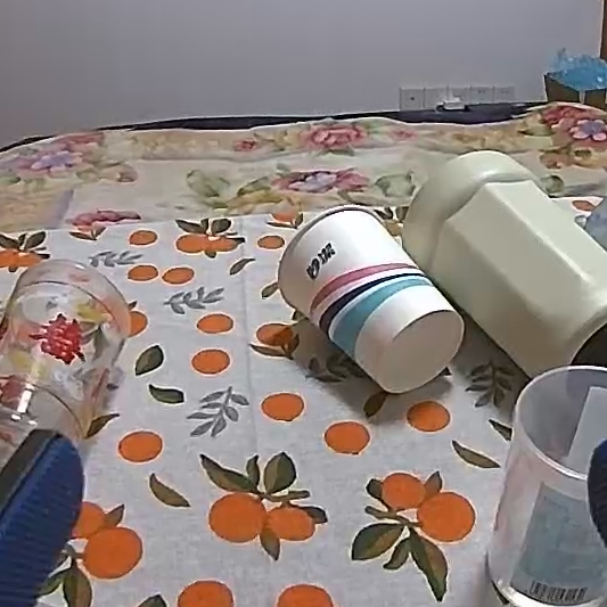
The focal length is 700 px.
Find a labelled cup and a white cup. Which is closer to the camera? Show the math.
Labelled cup: at (49, 362), depth ≈ 27.6 cm
White cup: at (346, 275), depth ≈ 34.4 cm
Comparison: 27.6 < 34.4
Closer: labelled cup
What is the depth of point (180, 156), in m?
1.351
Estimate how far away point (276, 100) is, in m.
2.289
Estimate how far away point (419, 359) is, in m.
0.335
